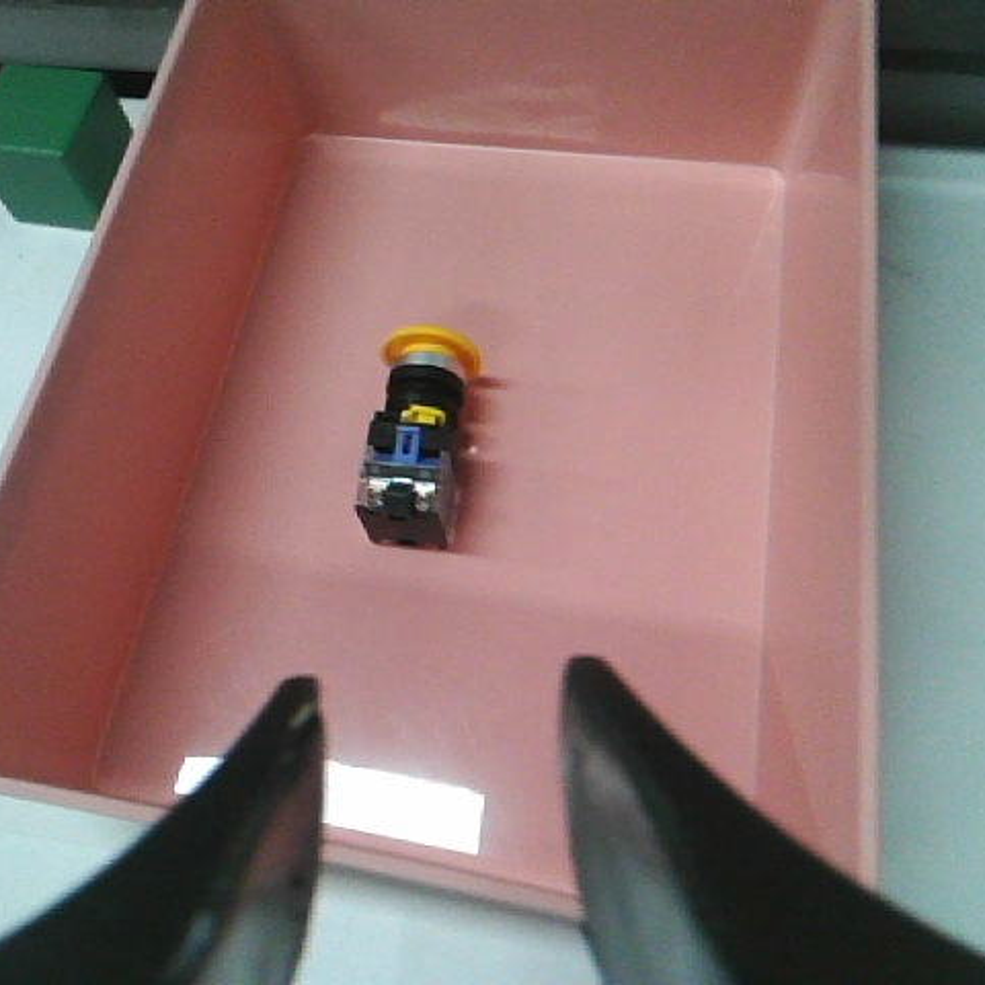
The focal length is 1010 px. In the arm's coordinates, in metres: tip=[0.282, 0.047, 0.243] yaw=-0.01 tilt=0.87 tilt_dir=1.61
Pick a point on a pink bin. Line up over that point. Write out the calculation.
Pink bin: at (50, 423)
Where the gripper would land: (494, 892)
Error right in the picture ≈ -0.126 m
Error up in the picture ≈ 0.130 m
Picture right, in the arm's axes = (cos(yaw), sin(yaw)) = (cos(-0.01), sin(-0.01)) = (1.000, -0.010)
Picture up, in the arm's axes = (-sin(yaw), cos(yaw)) = (0.010, 1.000)
Move = error right × picture right + error up × picture up = -0.126 × (1.000, -0.010) + 0.130 × (0.010, 1.000) = (-0.125, 0.131) m
Goal = tip + move = (0.282, 0.047) + (-0.125, 0.131) = (0.157, 0.178) m
Distance to move = √((-0.125)² + 0.131²) = 0.181 m
Lined up already (within 0.02 m)? 0.181 ≥ 0.02, so no
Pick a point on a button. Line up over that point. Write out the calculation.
Button: at (415, 440)
Where the gripper would land: (494, 892)
Error right in the picture ≈ -0.022 m
Error up in the picture ≈ 0.149 m
Picture right, in the arm's axes = (cos(yaw), sin(yaw)) = (cos(-0.01), sin(-0.01)) = (1.000, -0.010)
Picture up, in the arm's axes = (-sin(yaw), cos(yaw)) = (0.010, 1.000)
Move = error right × picture right + error up × picture up = -0.022 × (1.000, -0.010) + 0.149 × (0.010, 1.000) = (-0.021, 0.149) m
Goal = tip + move = (0.282, 0.047) + (-0.021, 0.149) = (0.261, 0.196) m
Distance to move = √((-0.021)² + 0.149²) = 0.150 m
Lined up already (within 0.02 m)? 0.150 ≥ 0.02, so no
